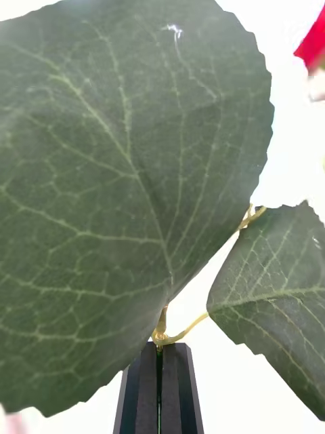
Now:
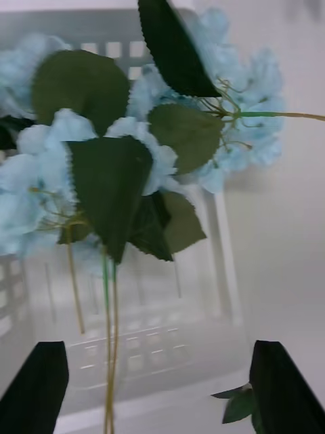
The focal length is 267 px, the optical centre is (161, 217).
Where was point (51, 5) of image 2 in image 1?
out of view
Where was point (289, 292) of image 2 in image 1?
out of view
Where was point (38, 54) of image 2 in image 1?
out of view
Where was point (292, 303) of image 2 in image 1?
out of view
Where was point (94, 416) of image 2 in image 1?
out of view
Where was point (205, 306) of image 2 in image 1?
out of view
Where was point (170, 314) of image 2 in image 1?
out of view
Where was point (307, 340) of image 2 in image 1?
out of view
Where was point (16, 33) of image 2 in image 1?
out of view
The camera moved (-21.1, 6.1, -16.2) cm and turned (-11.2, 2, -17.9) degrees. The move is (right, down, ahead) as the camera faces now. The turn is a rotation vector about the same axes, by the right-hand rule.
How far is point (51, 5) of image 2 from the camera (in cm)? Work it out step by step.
Same point in image 1: out of view, so can't triangulate
Estimated depth ≈ 22.3 cm
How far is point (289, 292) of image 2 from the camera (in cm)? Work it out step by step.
Same point in image 1: out of view, so can't triangulate
Estimated depth ≈ 38.5 cm
